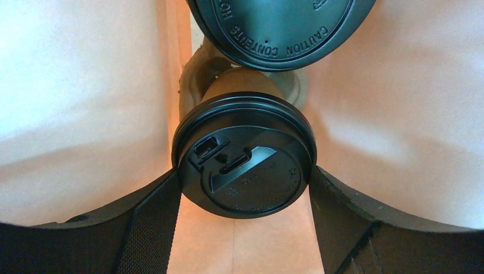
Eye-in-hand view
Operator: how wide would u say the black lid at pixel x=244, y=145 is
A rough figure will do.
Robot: About 3 in
